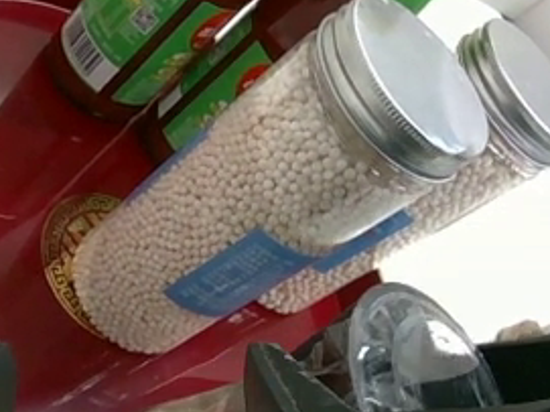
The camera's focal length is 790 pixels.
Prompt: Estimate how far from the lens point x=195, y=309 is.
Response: Its depth is about 281 millimetres.

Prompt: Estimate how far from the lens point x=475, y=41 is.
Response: Its depth is about 300 millimetres.

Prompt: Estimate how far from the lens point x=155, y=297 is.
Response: Its depth is about 279 millimetres.

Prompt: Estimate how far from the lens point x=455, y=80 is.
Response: Its depth is about 249 millimetres.

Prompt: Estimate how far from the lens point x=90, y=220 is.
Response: Its depth is about 326 millimetres.

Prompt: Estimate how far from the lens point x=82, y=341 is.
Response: Its depth is about 292 millimetres.

